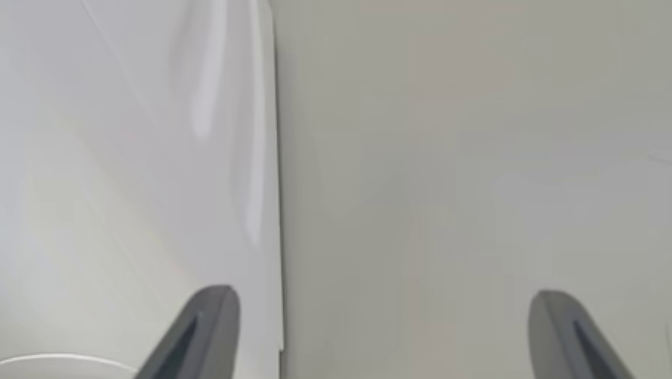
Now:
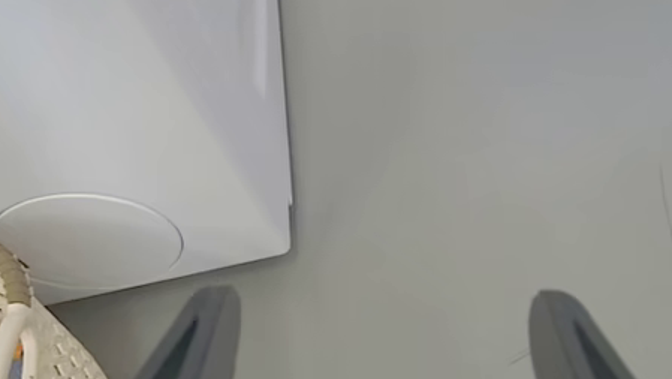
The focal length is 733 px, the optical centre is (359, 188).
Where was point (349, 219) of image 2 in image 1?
[342, 367]
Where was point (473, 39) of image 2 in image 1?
[473, 177]
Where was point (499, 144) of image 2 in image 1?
[499, 290]
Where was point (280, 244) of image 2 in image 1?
out of view
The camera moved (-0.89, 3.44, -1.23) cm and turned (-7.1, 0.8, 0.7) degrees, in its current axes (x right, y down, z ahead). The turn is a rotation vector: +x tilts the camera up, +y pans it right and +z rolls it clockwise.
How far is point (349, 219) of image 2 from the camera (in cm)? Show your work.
Same point in image 1: (342, 367)
Lens distortion: small
Without the rotation = (342, 367) rotated by (7.1, -0.8, -0.7) degrees = (334, 273)
Disparity in y = 273 - 219 = 54 px
Pixels from centre = 273 - 188 = 85 px
Depth = (focal length * move down - pixels from centre * move ahead) / disparity = (733 * 3.44 - 85 * (-1.23)) / 54 = (2521.52 - (-104.55)) / 54 = 2626.07 / 54 = 48.6 cm
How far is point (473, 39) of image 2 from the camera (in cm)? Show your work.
Same point in image 1: (473, 177)
Lens distortion: small
Without the rotation = (473, 177) rotated by (7.1, -0.8, -0.7) degrees = (463, 84)
Disparity in y = 84 - 39 = 45 px
Pixels from centre = 84 - 188 = -104 px
Depth = (focal length * move down - pixels from centre * move ahead) / disparity = (733 * 3.44 - (-104) * (-1.23)) / 45 = (2521.52 - 127.92) / 45 = 2393.6 / 45 = 53.2 cm
